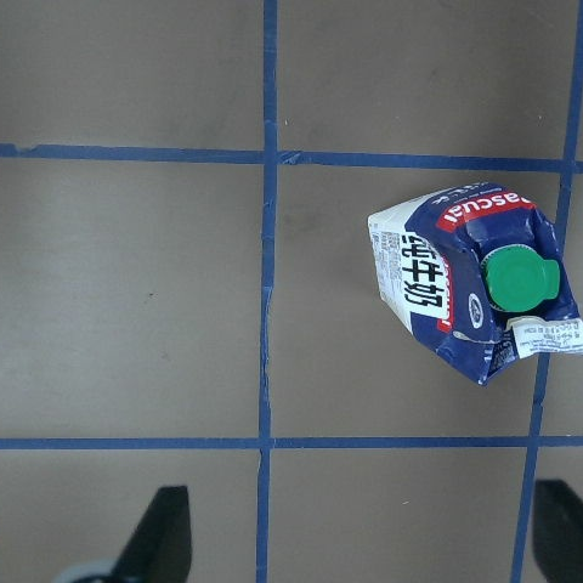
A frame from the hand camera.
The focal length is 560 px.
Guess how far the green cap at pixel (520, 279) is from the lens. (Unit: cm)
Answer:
26.5cm
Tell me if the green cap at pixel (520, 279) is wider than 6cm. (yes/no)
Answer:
no
